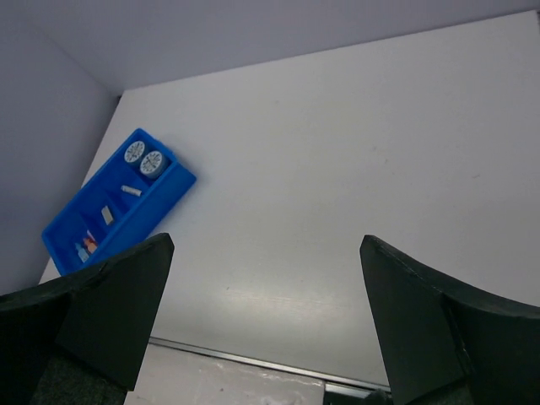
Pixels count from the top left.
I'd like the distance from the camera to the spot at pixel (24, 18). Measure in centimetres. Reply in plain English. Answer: The distance between the lens and the spot at pixel (24, 18) is 86.4 cm.
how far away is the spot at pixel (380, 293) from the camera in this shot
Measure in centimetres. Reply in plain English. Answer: Looking through the camera, the spot at pixel (380, 293) is about 12.0 cm away.
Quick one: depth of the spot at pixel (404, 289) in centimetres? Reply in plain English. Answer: The distance between the lens and the spot at pixel (404, 289) is 9.8 cm.
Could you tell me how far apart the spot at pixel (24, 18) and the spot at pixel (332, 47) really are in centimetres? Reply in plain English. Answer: The actual distance between the spot at pixel (24, 18) and the spot at pixel (332, 47) is close to 81.1 cm.
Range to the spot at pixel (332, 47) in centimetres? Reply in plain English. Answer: The picture puts the spot at pixel (332, 47) at a depth of 79.9 cm.
